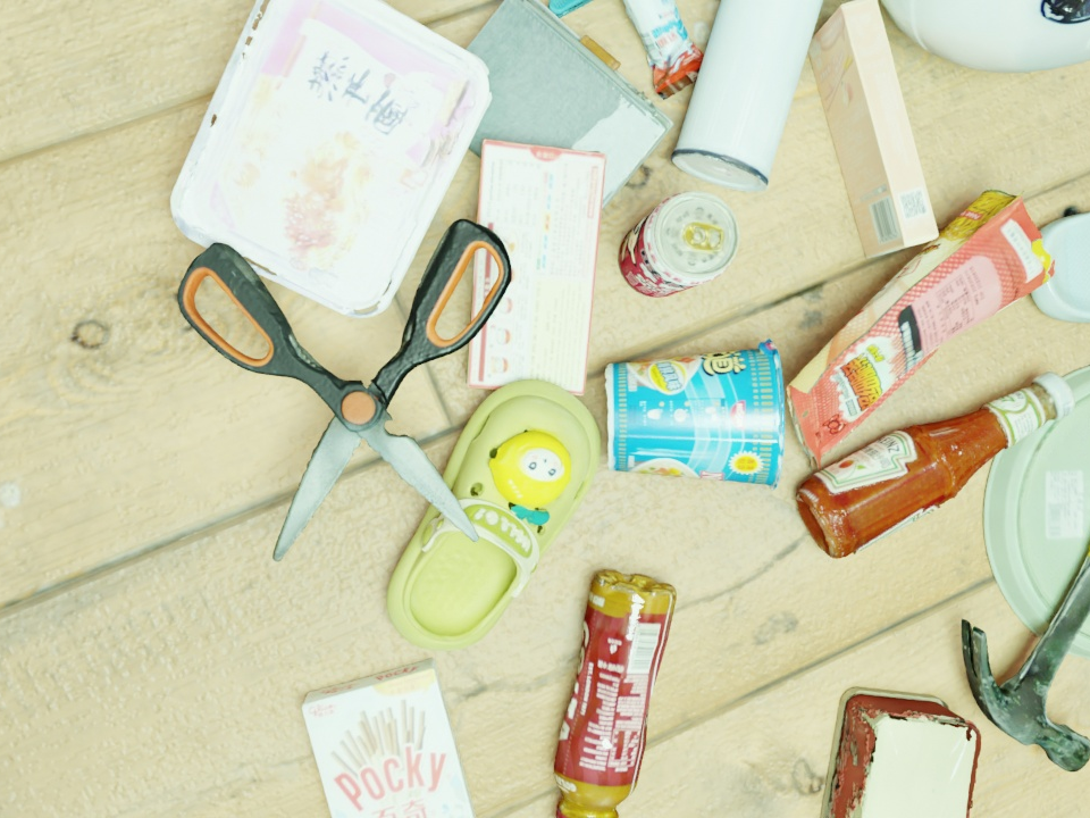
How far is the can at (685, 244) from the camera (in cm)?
64.7
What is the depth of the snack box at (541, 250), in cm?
66.5
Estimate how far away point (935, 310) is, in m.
0.662
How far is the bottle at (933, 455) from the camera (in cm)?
72.6
